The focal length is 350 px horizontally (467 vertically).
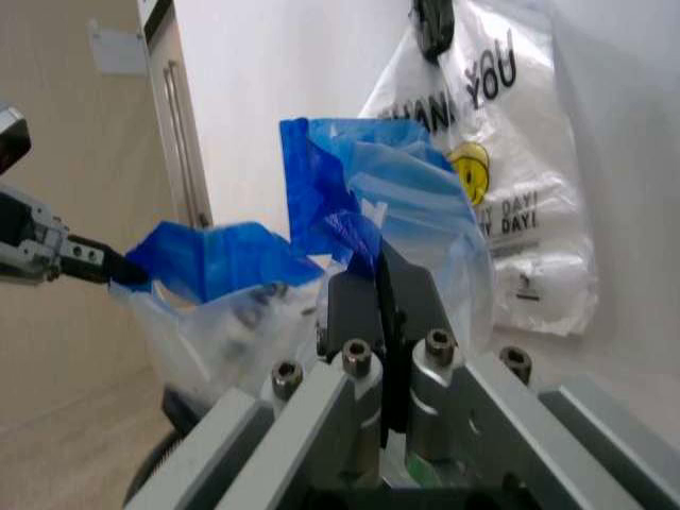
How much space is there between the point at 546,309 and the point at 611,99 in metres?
0.200

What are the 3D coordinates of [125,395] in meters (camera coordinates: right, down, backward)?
(-0.888, 0.442, -1.451)

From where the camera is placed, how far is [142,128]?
1911 mm

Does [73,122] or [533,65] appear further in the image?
[73,122]

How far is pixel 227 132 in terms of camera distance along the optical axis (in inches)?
37.14

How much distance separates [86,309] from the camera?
162.9 cm

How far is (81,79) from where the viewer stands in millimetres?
1695

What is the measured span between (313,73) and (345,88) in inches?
3.55

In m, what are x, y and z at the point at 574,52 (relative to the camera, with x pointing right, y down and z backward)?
(0.292, -0.187, -0.419)

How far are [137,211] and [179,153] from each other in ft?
4.497

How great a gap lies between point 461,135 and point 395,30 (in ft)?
0.624

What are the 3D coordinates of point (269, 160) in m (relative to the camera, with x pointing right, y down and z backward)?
(-0.162, -0.174, -0.842)

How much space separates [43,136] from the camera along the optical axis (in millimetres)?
1580

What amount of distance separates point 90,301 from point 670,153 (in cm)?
200.9

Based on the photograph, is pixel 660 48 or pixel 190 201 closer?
pixel 660 48

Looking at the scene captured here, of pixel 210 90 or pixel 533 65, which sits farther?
pixel 210 90

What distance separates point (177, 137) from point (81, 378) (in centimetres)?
194.1

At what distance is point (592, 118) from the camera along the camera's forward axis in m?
0.415

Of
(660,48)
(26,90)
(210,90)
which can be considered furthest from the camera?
(26,90)

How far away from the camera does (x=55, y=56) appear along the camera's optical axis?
162.6cm

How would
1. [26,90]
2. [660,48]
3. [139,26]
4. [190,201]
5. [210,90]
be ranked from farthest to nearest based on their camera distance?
[190,201] > [139,26] > [26,90] > [210,90] > [660,48]

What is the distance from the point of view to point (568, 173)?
1.220 ft

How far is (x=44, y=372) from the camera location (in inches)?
59.29
